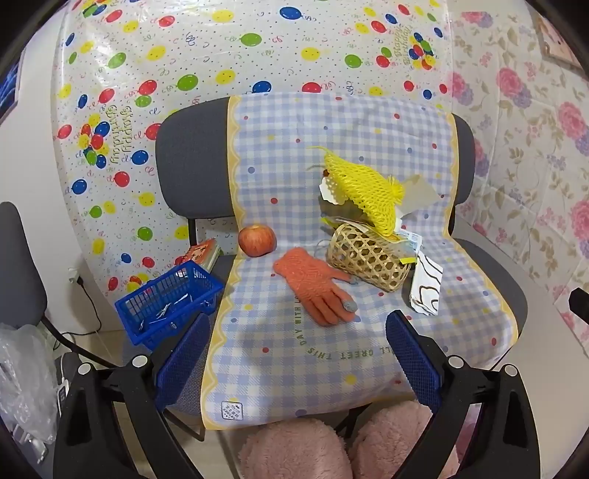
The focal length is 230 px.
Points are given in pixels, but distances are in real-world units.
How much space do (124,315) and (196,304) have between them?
125mm

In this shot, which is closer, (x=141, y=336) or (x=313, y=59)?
(x=141, y=336)

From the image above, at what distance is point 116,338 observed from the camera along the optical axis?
0.773m

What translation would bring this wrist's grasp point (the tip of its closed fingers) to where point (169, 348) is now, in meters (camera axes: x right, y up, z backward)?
(-0.049, -0.003, 0.057)

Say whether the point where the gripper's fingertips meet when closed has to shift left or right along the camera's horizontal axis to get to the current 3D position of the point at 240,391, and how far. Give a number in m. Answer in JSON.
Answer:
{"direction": "left", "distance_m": 0.073}

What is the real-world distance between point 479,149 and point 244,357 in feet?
3.014

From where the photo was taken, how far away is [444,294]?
1.202 feet

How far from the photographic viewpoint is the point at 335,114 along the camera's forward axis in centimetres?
41.6

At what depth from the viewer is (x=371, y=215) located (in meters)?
0.353

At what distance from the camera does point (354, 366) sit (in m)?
0.267

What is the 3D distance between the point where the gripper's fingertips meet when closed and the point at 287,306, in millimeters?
247

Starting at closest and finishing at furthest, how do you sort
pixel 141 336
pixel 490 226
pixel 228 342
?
pixel 141 336
pixel 228 342
pixel 490 226

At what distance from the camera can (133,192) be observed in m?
0.478

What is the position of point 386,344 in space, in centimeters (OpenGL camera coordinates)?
(12.9, -13.3, -28.7)

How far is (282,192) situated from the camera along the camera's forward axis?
47.5 cm

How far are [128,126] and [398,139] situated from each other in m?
0.662

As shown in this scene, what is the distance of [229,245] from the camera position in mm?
650

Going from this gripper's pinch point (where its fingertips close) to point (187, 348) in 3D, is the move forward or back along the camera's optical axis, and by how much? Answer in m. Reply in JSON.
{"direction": "back", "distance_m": 0.050}

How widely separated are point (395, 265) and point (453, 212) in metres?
0.391

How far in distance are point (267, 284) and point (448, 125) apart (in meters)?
0.599

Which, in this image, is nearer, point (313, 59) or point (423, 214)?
point (313, 59)

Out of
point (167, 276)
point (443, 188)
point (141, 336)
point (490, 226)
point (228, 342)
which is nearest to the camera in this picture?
point (141, 336)

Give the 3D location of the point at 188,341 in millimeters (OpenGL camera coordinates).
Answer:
(-45, -38, -83)

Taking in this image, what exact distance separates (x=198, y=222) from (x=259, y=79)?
16.15 inches

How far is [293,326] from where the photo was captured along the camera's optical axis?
0.334m

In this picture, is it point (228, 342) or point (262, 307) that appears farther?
point (262, 307)

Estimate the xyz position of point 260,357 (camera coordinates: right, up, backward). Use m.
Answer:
(-0.051, -0.150, -0.292)
